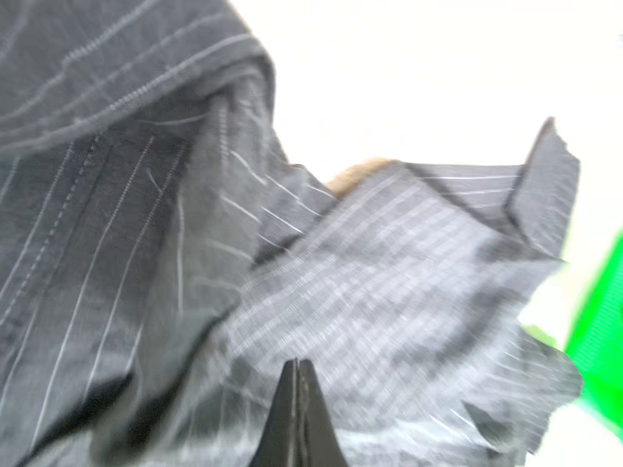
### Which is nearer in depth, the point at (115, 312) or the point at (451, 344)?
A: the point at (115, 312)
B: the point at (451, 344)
A: the point at (115, 312)

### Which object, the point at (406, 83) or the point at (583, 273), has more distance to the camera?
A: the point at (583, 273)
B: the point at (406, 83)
A: the point at (583, 273)

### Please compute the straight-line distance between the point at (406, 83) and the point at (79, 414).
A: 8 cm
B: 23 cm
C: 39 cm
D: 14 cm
B: 23 cm

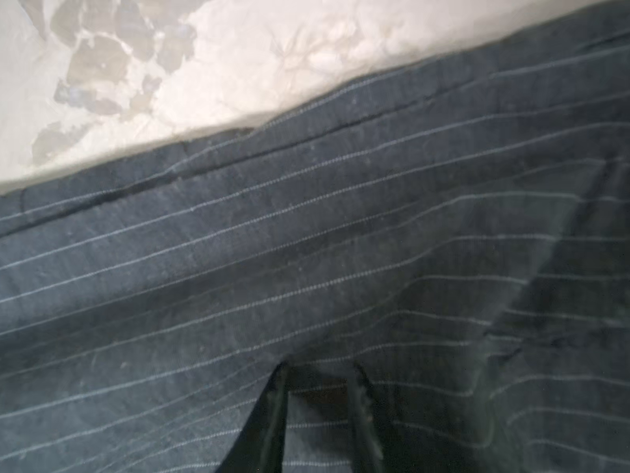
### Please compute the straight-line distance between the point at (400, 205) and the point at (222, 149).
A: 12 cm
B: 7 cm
B: 7 cm

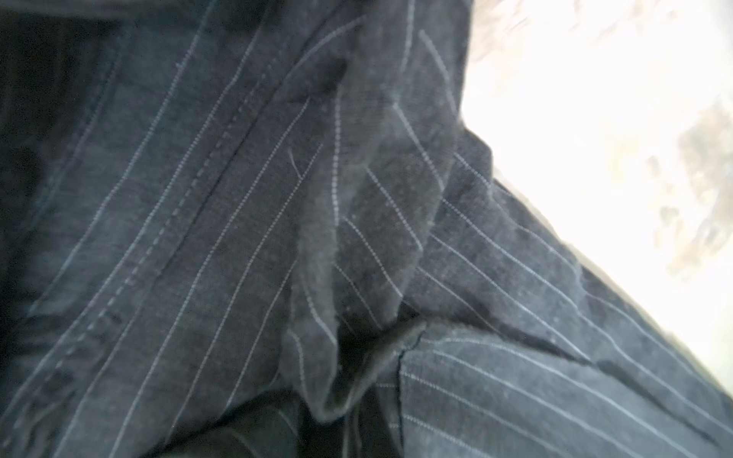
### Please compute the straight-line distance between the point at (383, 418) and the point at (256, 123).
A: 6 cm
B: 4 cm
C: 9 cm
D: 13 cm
C: 9 cm

